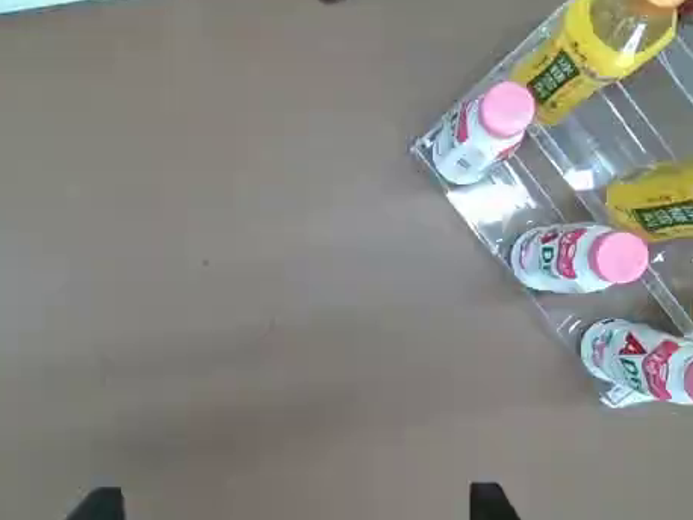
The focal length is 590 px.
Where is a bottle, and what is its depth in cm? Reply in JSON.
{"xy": [572, 257], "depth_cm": 46.7}
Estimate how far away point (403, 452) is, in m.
0.640
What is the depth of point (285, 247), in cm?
63.7
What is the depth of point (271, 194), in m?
0.635
